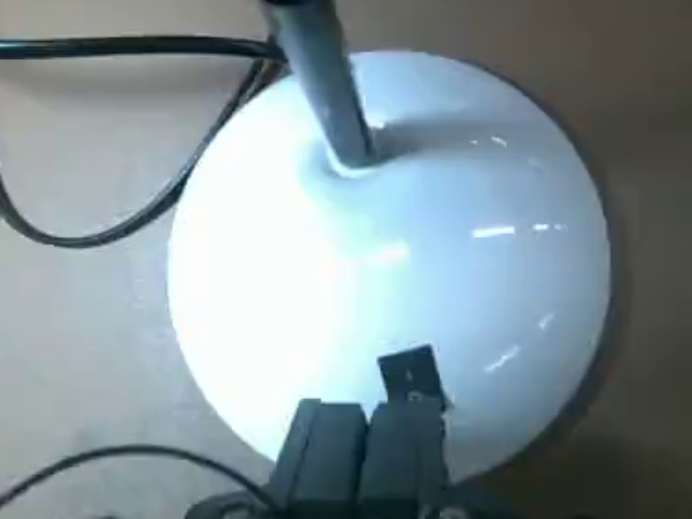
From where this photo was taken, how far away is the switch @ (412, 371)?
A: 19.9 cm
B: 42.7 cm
A
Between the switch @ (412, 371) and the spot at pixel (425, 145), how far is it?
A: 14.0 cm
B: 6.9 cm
B
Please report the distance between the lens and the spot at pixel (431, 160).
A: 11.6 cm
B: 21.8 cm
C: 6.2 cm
B
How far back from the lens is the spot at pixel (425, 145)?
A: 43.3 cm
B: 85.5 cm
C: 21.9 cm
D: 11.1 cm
C
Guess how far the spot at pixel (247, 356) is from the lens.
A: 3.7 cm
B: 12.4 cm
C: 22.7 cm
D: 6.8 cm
C
